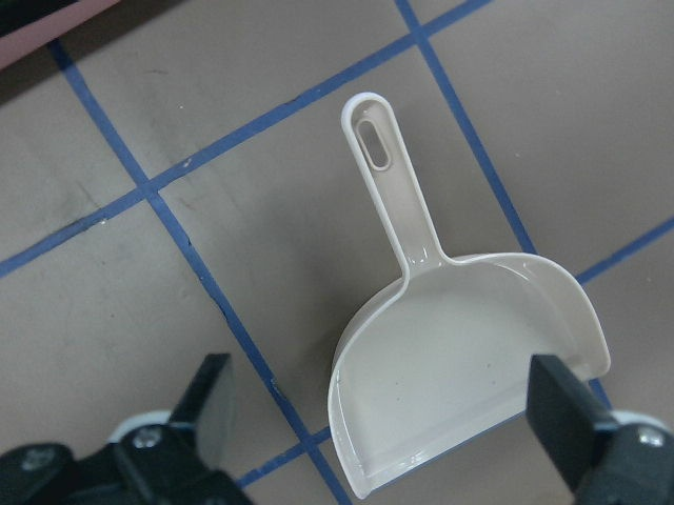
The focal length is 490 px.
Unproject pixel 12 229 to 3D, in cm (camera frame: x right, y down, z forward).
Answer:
(-23.9, -1.6, 35.3)

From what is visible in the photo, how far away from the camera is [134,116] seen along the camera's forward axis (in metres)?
0.361

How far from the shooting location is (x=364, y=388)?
1.299 feet

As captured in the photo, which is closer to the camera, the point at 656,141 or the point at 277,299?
the point at 277,299

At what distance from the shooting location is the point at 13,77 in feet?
1.150

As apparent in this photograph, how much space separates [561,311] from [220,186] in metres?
0.296

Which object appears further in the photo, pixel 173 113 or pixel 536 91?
pixel 536 91

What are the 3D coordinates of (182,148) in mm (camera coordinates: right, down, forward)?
(-119, -77, 365)

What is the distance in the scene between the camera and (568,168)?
0.405m

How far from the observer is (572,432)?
0.369 ft

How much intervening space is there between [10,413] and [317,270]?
252 millimetres

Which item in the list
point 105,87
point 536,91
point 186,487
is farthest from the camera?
point 536,91

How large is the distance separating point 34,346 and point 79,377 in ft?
0.129

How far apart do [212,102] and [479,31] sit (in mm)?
217

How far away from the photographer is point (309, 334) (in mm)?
385

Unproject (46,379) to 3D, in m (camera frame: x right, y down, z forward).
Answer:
(-0.219, 0.095, 0.361)

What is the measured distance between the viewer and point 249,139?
0.368 m

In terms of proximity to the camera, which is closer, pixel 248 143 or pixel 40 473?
pixel 40 473

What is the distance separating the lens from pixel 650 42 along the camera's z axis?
1.339 ft

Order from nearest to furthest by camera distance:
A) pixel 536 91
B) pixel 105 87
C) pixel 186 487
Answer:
1. pixel 186 487
2. pixel 105 87
3. pixel 536 91

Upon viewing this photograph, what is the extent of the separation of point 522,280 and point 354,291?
0.142m

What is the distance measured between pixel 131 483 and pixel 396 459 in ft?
1.139

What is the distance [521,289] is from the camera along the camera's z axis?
40.5cm
